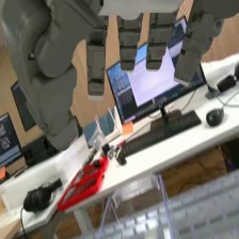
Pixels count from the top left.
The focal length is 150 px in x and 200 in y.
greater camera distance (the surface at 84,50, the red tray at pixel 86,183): surface at 84,50
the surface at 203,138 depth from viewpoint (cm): 55.5
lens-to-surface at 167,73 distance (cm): 87.8
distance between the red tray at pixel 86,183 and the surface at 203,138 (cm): 54.4
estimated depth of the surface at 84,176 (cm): 80.1
